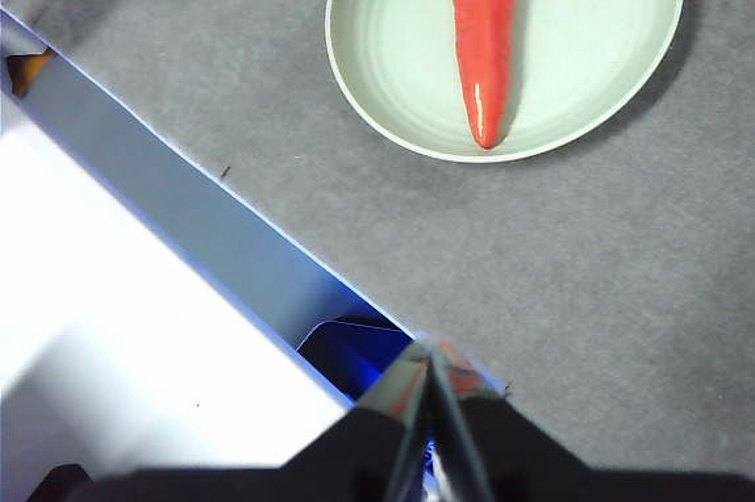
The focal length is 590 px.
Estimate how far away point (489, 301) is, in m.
0.31
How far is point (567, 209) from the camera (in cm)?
31.5
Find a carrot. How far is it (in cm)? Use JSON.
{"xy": [482, 17], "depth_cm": 33.0}
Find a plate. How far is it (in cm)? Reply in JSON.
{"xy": [592, 44], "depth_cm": 33.2}
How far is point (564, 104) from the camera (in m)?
0.33
